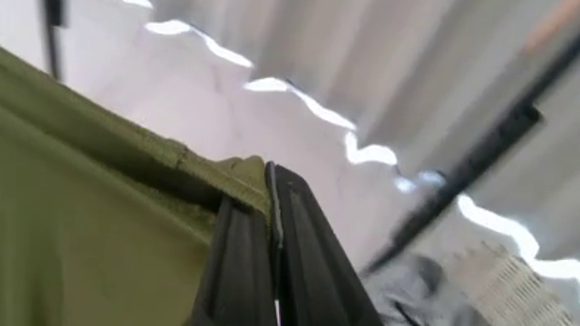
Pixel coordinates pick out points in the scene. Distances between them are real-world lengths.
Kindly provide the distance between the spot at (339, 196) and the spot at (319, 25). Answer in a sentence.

The actual distance between the spot at (339, 196) and the spot at (319, 25) is close to 51 centimeters.

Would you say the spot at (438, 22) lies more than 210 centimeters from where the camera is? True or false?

false

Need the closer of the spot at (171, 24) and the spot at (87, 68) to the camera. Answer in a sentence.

In the comparison between the spot at (171, 24) and the spot at (87, 68), the closer to the camera is the spot at (87, 68).

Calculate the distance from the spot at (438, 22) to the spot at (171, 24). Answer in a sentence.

Measured point to point, the spot at (438, 22) and the spot at (171, 24) are 90 centimeters apart.

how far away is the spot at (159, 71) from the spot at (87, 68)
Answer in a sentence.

Measured in 3D, the distance from the spot at (87, 68) to the spot at (159, 71) is 23 centimeters.

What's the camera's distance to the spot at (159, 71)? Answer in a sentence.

The z-distance from the camera to the spot at (159, 71) is 152 centimeters.

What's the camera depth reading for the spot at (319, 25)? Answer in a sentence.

Along the camera's viewing axis, the spot at (319, 25) is 146 centimeters out.

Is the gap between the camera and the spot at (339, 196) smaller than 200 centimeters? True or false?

true

